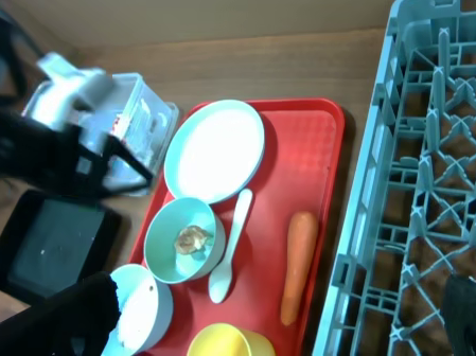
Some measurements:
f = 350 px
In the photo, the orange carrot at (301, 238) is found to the right of the gripper.
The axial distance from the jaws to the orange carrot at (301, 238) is 26 centimeters.
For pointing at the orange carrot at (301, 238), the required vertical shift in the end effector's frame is down.
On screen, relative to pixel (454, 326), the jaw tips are higher.
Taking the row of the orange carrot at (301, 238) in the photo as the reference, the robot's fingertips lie below it.
